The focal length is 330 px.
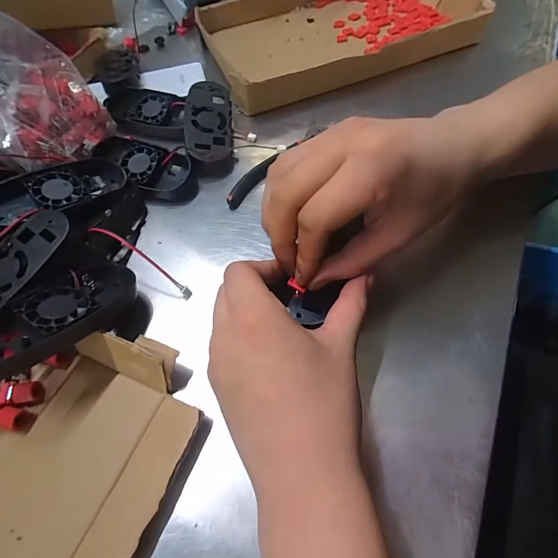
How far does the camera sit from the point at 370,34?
0.477 metres

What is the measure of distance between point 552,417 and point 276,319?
0.517m

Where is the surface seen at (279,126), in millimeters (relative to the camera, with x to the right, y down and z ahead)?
(-2, -167, 388)

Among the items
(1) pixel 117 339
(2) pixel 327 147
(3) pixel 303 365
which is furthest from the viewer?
(1) pixel 117 339

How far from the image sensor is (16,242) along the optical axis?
0.239 metres

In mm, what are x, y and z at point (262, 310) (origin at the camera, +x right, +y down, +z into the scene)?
(-9, 17, 169)

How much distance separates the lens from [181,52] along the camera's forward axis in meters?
0.525

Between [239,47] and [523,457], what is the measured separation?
27.55 inches

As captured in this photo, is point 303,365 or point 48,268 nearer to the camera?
point 303,365

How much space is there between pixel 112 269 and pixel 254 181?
15.6cm

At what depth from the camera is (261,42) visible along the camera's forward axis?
1.735 ft

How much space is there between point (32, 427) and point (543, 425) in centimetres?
60.3

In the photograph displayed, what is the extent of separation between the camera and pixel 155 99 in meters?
0.394

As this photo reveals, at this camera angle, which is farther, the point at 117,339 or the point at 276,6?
the point at 276,6

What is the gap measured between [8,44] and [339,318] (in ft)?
1.209

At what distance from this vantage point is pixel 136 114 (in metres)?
0.390

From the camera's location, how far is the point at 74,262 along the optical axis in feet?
0.803

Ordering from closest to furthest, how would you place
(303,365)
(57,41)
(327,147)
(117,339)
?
(303,365) < (327,147) < (117,339) < (57,41)

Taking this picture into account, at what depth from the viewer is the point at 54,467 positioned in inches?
7.74

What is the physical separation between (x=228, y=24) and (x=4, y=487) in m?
0.611

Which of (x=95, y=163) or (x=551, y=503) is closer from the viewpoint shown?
(x=95, y=163)

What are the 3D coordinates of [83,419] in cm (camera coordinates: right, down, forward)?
(-13.5, 9.7, 21.4)

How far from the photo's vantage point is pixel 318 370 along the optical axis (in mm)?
160
